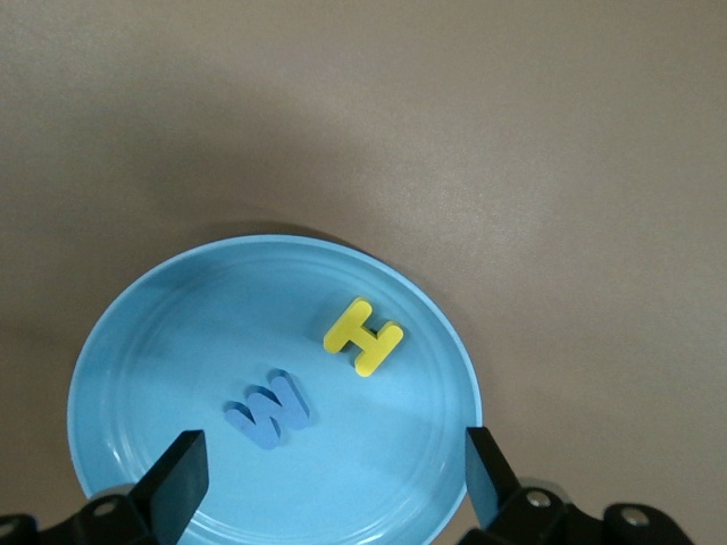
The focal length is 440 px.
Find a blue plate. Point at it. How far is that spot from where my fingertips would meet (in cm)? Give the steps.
Where the fingertips would meet: pixel (337, 434), depth ~ 16.4 cm
Blue plate: pixel (239, 311), depth ~ 21.8 cm
Ahead = object depth - fingertip depth = 21.8 - 16.4 = 5.4 cm
Right of the fingertips ~ -5.2 cm
Down from the fingertips ~ -4.1 cm
Distance = sqrt(ahead**2 + right**2 + down**2) = sqrt(5.4**2 + (-5.2)**2 + (-4.1)**2) = 8.5 cm
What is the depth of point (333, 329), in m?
0.216
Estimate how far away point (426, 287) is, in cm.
22.7
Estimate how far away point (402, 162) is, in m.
0.213
